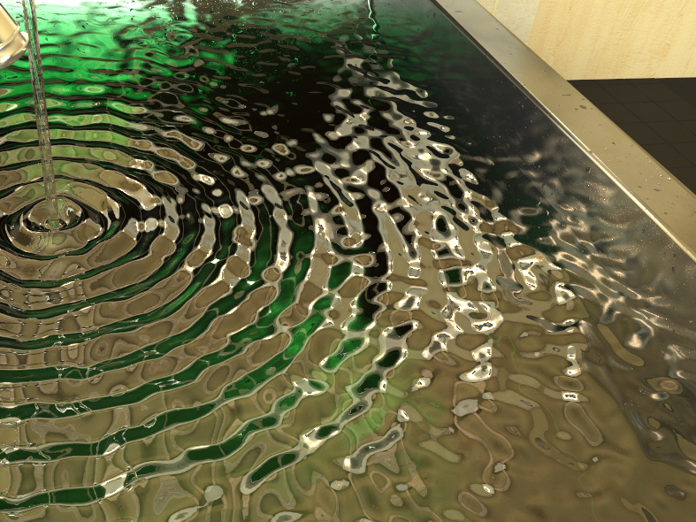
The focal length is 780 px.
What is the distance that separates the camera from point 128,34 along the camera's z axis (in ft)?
4.80

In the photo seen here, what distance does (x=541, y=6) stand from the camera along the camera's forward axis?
2909 mm

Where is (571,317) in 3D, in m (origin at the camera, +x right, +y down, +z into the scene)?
(0.28, 0.07, 0.98)

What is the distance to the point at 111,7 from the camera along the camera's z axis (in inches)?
61.1

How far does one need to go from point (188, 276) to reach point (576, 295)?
49 centimetres

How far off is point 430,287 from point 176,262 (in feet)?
1.04

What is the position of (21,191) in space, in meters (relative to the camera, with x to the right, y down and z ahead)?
(-0.43, -0.09, 1.03)

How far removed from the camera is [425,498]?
740 mm

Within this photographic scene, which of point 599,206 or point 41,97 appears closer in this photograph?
point 41,97

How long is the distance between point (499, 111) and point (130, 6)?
31.1 inches

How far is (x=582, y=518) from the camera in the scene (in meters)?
0.75

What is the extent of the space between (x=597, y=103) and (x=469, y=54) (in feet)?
5.97

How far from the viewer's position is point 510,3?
2.48 meters

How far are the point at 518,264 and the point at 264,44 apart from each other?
0.73 meters

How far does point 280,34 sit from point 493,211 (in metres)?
0.67

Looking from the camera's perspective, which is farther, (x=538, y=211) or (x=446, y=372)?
(x=538, y=211)

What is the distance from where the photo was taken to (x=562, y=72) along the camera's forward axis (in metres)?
3.13

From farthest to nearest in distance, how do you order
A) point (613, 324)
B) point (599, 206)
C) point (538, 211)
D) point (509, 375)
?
1. point (538, 211)
2. point (599, 206)
3. point (613, 324)
4. point (509, 375)

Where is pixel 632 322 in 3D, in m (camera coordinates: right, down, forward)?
(0.36, 0.08, 0.99)

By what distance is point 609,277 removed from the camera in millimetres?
1062

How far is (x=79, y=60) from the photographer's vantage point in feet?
4.43

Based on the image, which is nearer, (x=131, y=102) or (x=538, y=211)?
(x=538, y=211)

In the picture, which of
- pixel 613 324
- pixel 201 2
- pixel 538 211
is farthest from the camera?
pixel 201 2
